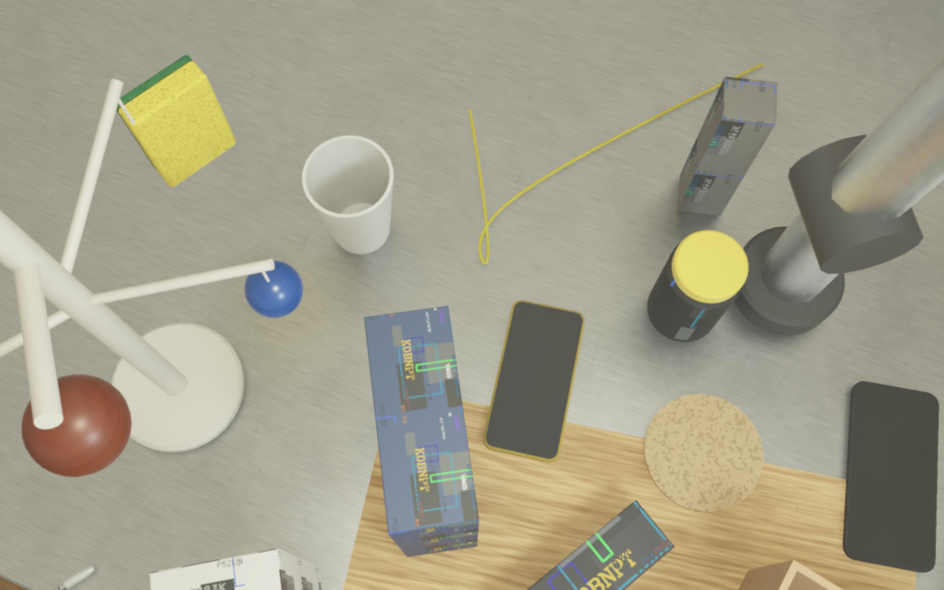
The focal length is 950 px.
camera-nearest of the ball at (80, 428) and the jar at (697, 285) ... ball
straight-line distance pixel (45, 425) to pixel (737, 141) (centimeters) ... 56.4
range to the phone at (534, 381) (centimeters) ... 85.0
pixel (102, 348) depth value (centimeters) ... 86.9
